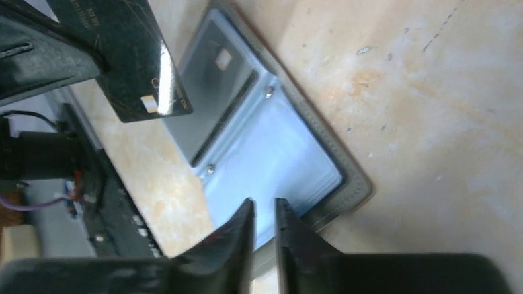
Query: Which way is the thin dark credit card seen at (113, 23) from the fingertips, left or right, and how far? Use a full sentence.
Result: For the fingers to line up with the thin dark credit card seen at (113, 23), the hand should shift 0.081 m left.
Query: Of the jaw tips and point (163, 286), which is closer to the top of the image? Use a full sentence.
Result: The jaw tips are nearer the top of the image than point (163, 286).
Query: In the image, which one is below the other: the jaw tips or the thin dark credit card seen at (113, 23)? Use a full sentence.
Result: In the image, the jaw tips are below the thin dark credit card seen at (113, 23).
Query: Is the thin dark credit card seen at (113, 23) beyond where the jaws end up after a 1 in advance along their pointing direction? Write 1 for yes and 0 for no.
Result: 1
